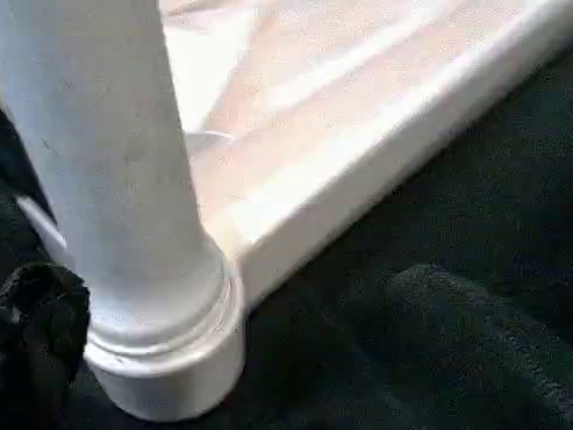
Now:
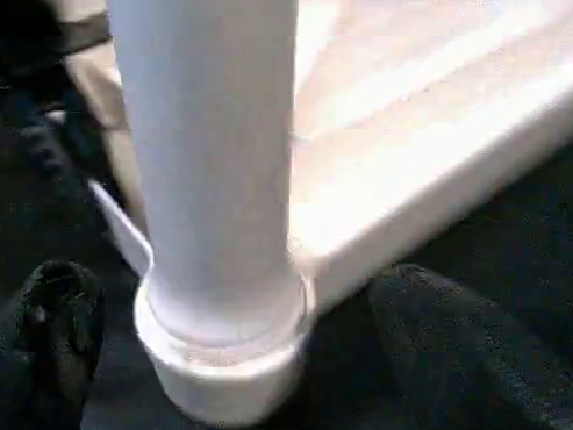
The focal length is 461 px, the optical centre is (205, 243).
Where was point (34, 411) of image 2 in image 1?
on the gripper
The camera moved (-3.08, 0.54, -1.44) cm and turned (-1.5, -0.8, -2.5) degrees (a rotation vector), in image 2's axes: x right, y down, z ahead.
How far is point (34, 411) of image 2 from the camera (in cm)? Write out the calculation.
Match in image 1: it moves with the camera, so can't triangulate
Estimated depth ≈ 6.9 cm
